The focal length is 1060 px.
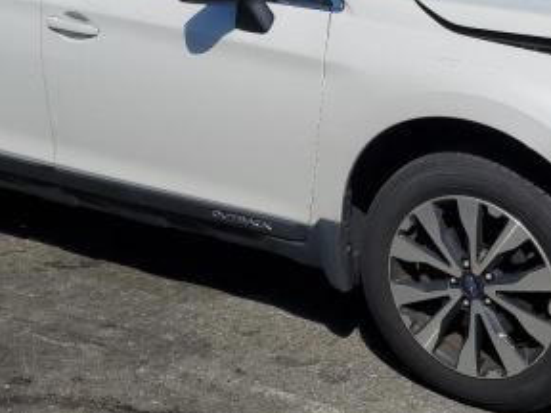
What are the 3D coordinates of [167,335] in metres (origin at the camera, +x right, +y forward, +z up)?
(-0.40, 4.13, -0.48)

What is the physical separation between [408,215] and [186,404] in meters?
0.97

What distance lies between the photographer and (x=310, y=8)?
3540mm

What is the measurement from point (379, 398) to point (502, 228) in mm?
765

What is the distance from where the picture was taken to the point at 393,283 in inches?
136

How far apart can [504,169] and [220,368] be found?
1.31 metres

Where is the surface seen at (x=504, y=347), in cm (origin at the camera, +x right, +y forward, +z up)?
(70, 328, -43)

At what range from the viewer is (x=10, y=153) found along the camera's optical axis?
179 inches

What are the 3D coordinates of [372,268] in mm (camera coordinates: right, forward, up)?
(318, 3515, -203)

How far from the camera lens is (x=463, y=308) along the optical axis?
3.36 m

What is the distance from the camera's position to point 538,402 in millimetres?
3281

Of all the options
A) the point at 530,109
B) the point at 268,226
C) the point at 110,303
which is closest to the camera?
the point at 530,109

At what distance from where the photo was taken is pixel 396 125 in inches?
131

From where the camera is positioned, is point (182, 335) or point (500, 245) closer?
point (500, 245)

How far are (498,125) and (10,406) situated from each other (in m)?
1.85

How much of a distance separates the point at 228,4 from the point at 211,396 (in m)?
1.33

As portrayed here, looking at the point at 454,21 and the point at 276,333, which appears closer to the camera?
the point at 454,21

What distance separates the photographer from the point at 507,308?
323 cm

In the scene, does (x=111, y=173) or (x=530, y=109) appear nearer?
(x=530, y=109)

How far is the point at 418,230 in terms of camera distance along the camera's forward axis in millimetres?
3367

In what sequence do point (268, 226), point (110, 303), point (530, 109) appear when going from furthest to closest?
point (110, 303), point (268, 226), point (530, 109)

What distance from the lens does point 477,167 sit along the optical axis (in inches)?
125

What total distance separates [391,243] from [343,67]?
588mm
